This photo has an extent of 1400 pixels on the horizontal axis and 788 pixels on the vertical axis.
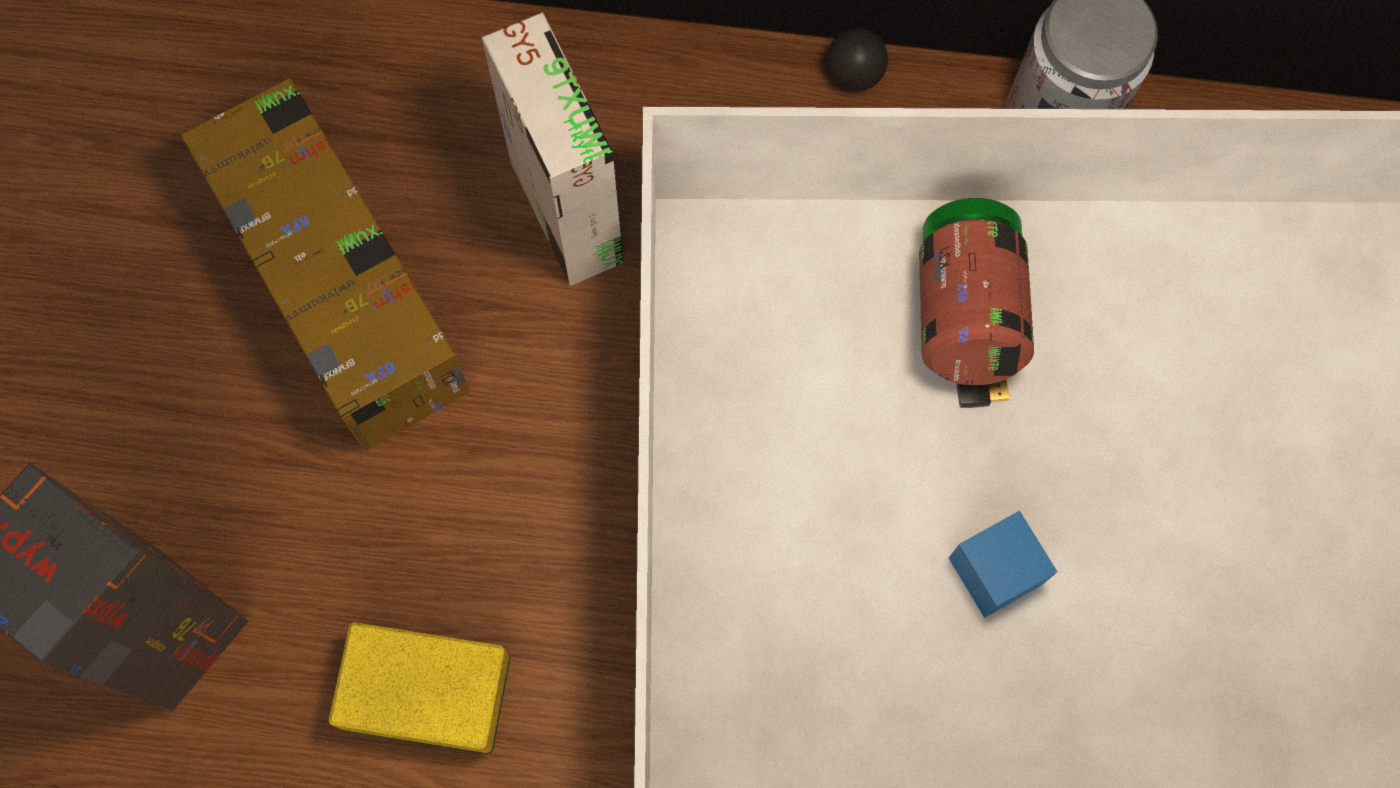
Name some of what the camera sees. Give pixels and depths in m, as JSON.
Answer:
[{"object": "box", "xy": [327, 264], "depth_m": 0.960}]

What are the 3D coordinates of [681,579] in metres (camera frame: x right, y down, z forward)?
(-0.011, 0.109, 0.979)

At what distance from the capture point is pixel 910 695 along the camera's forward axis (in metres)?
0.961

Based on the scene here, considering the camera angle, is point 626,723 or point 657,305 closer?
point 626,723

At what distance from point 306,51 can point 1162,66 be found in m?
0.618

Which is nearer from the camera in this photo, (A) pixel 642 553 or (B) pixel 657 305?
(A) pixel 642 553

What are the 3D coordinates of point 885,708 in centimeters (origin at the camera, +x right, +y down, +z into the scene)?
(10.7, 18.2, 95.9)

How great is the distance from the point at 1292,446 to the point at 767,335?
325 mm

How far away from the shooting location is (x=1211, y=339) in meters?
1.026

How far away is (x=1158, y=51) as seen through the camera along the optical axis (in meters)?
1.211

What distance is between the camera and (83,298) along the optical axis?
1030 millimetres

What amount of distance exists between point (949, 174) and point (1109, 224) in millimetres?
114

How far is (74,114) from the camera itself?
3.500ft

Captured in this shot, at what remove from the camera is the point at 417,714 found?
3.025 feet

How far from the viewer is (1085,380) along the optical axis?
3.339 ft

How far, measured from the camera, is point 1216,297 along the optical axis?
1034 millimetres

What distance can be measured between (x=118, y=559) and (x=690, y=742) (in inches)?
13.48
